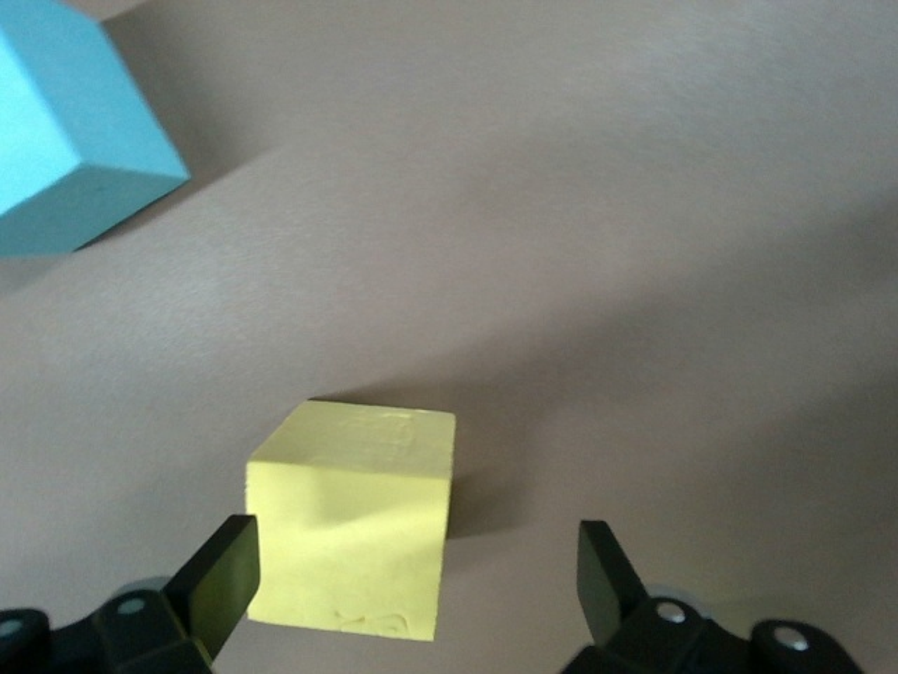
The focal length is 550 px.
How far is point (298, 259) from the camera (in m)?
0.210
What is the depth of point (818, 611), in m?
0.238
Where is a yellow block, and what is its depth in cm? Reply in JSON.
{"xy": [347, 485], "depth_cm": 16.9}
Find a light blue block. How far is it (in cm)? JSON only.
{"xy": [89, 155], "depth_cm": 15.2}
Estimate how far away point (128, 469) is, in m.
0.232
